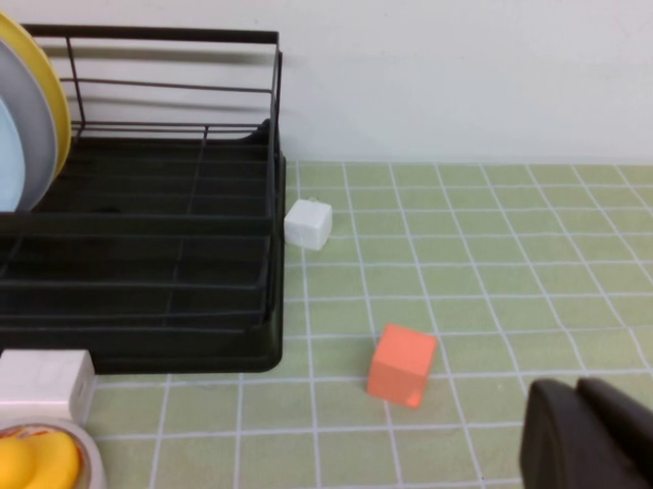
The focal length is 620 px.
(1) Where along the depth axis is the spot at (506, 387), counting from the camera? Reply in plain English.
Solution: The spot at (506, 387) appears at a camera distance of 44.3 centimeters.
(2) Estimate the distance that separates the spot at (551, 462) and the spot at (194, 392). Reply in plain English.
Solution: The real-world distance between the spot at (551, 462) and the spot at (194, 392) is approximately 35.4 centimeters.
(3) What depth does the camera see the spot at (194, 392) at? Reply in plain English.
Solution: The distance from the camera to the spot at (194, 392) comes out to 42.5 centimeters.
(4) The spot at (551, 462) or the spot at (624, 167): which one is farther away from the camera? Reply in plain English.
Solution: Of the spot at (551, 462) and the spot at (624, 167), the one sitting further away is the spot at (624, 167).
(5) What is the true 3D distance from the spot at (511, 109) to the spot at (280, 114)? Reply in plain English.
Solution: A string stretched from the spot at (511, 109) to the spot at (280, 114) would measure 25.1 centimeters.
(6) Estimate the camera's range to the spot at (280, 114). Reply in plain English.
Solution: The range from the camera to the spot at (280, 114) is 66.8 centimeters.
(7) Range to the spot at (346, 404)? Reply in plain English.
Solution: The spot at (346, 404) sits 42.3 centimeters from the camera.
